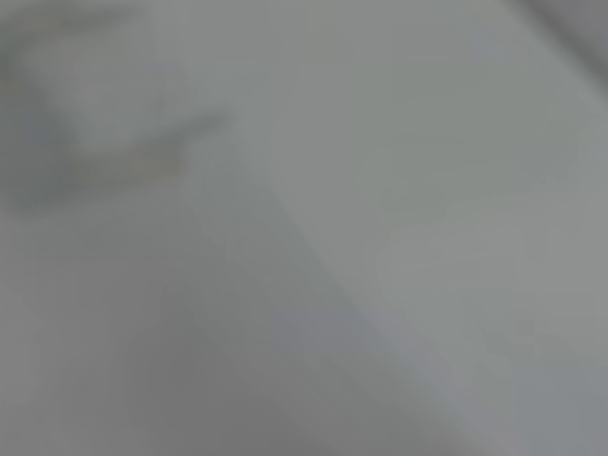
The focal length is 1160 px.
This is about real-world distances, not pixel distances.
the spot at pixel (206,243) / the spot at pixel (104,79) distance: 89 mm
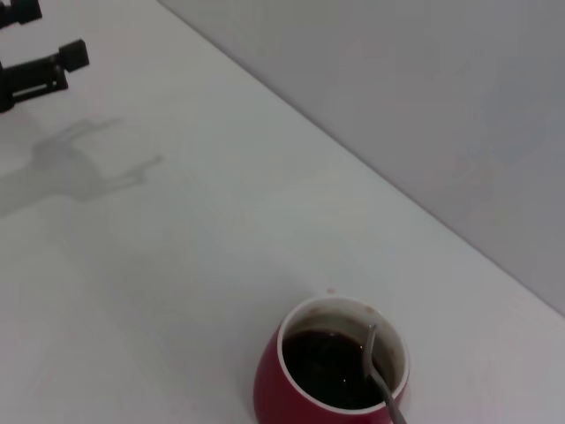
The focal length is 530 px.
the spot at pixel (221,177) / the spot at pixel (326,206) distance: 105 mm
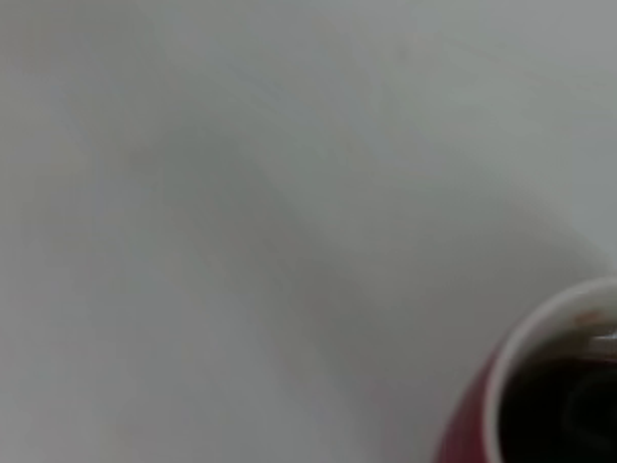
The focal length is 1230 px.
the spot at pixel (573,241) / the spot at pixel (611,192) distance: 24 mm
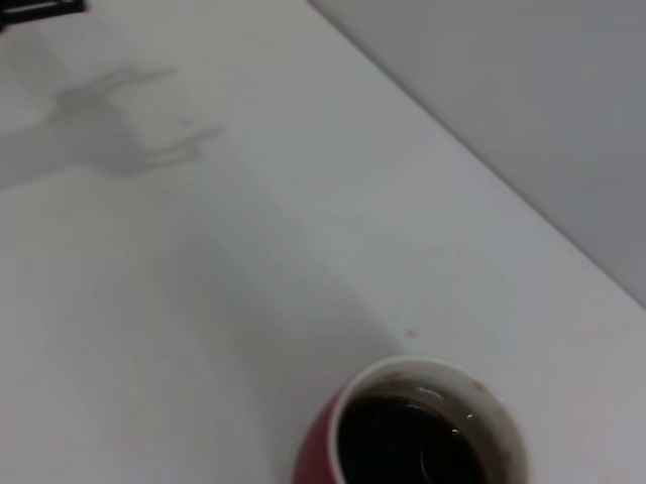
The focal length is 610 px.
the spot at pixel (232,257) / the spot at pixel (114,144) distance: 117 mm
